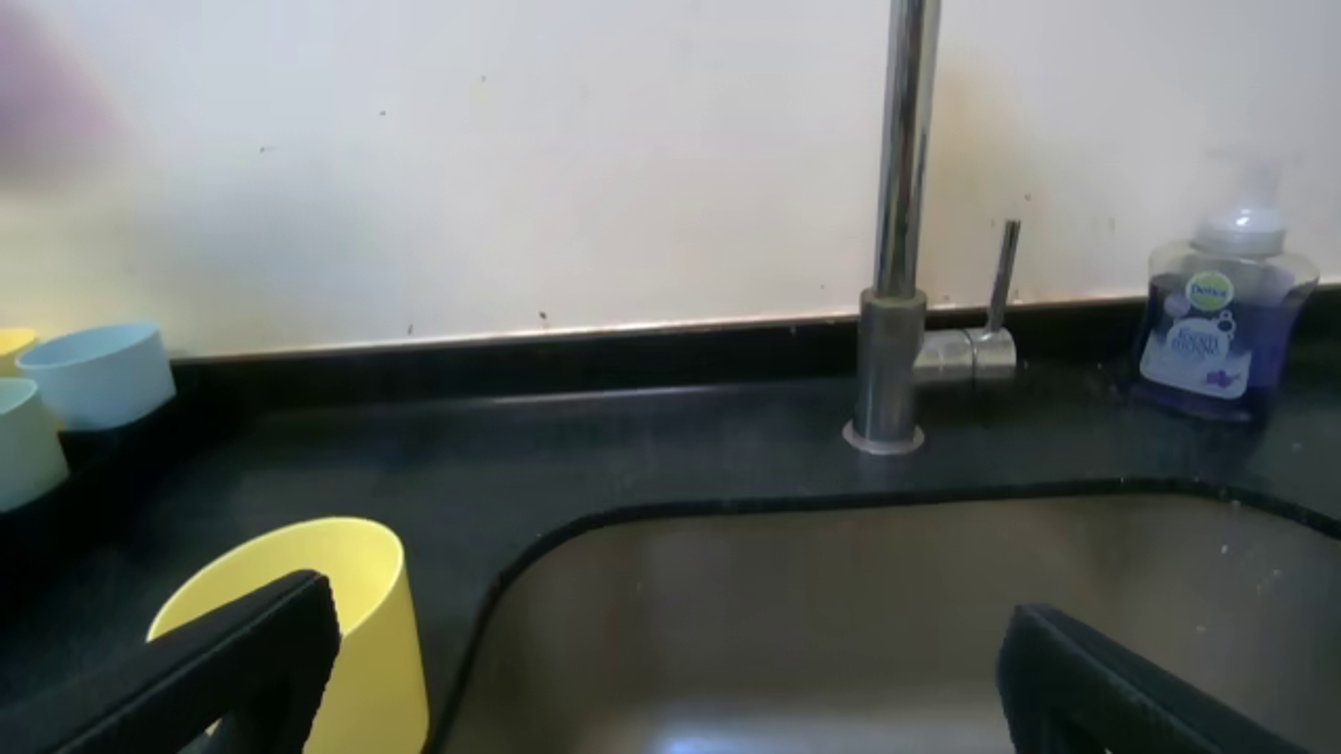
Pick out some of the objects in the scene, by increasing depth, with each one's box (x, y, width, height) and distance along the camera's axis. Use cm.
- yellow cup: [149, 517, 278, 237], 22.1 cm
- metal faucet: [844, 0, 176, 454], 38.3 cm
- soap dispenser bottle: [1131, 155, 187, 266], 39.3 cm
- metal sink: [446, 496, 895, 258], 41.1 cm
- light blue cup: [17, 323, 159, 108], 43.7 cm

